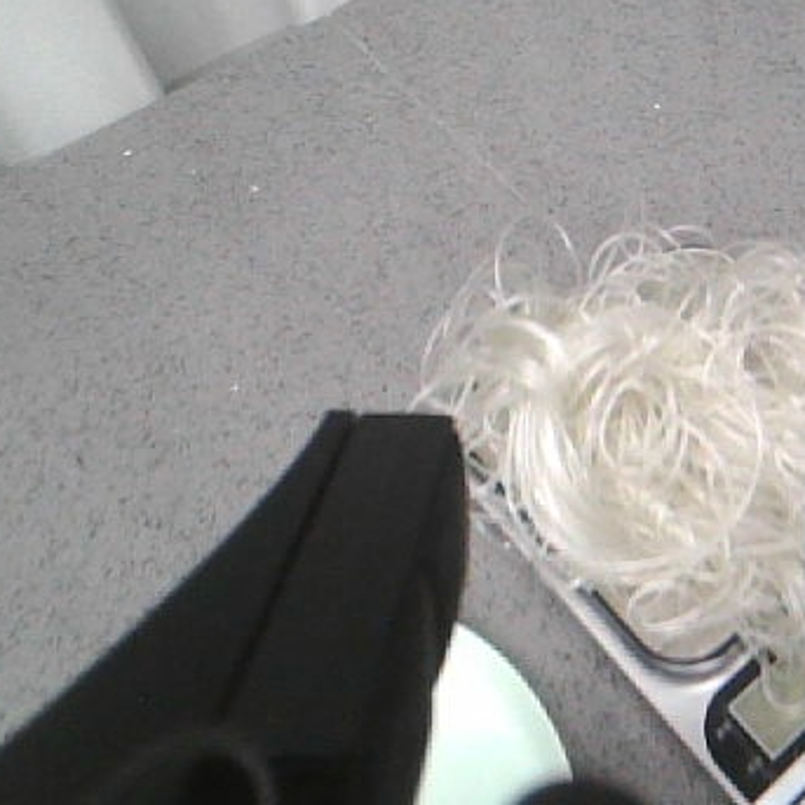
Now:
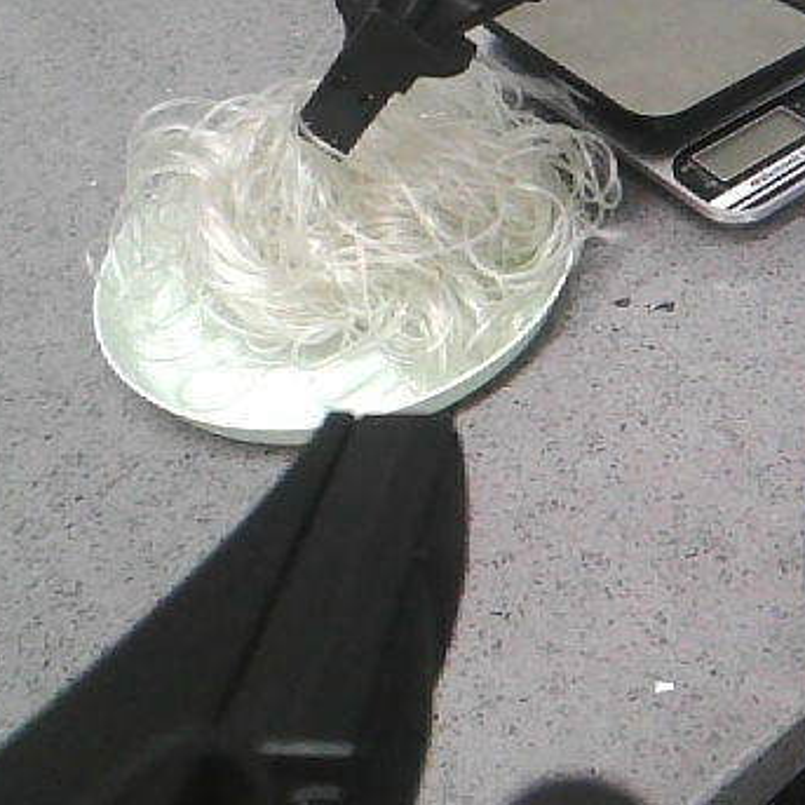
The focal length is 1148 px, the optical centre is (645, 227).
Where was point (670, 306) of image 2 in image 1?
out of view
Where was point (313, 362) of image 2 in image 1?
out of view
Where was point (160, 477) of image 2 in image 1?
out of view
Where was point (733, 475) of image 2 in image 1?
out of view
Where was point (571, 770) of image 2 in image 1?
out of view
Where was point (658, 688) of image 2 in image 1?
out of view
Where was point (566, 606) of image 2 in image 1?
out of view
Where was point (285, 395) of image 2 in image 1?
out of view
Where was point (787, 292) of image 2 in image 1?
out of view
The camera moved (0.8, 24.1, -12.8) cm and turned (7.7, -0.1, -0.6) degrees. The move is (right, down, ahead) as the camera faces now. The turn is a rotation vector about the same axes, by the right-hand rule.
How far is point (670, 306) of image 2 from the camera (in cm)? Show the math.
Match in image 1: out of view, so can't triangulate
Depth by eye ≈ 44.4 cm
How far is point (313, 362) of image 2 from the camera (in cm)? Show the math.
Match in image 1: out of view, so can't triangulate
Depth by eye ≈ 40.3 cm
